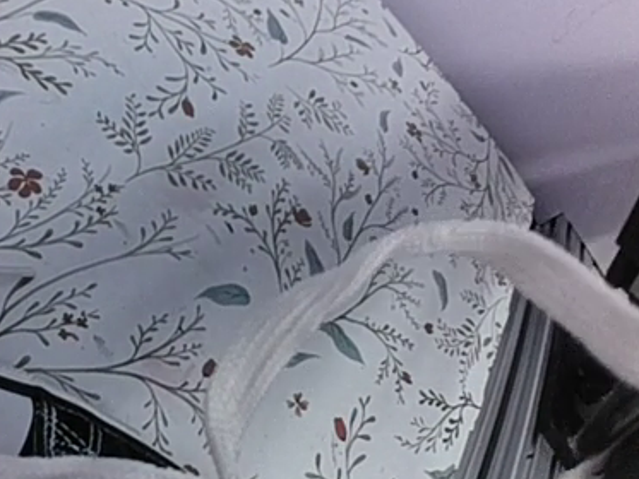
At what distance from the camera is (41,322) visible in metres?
0.178

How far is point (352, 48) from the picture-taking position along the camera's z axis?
0.438 m

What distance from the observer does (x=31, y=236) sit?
0.189m

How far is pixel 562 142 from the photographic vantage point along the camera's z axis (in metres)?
0.586

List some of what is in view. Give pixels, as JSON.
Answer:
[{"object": "white laces", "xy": [441, 247]}]

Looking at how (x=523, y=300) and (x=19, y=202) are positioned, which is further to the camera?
(x=523, y=300)

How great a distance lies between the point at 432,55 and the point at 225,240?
0.415 meters

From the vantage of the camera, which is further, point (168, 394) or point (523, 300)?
point (523, 300)

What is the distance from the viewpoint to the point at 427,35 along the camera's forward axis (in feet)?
1.897

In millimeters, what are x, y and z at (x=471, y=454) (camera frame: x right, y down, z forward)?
(89, 120, 310)

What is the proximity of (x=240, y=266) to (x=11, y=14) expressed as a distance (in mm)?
157

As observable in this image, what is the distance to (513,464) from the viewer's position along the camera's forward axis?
1.099ft

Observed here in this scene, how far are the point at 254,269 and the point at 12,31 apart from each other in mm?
154

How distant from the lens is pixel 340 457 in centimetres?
24.3

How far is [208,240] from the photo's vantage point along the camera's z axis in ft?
0.813

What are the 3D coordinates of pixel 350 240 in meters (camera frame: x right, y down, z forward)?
(0.017, 0.000, 0.319)

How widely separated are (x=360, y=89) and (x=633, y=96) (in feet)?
1.048

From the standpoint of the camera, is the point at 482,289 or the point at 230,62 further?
the point at 482,289
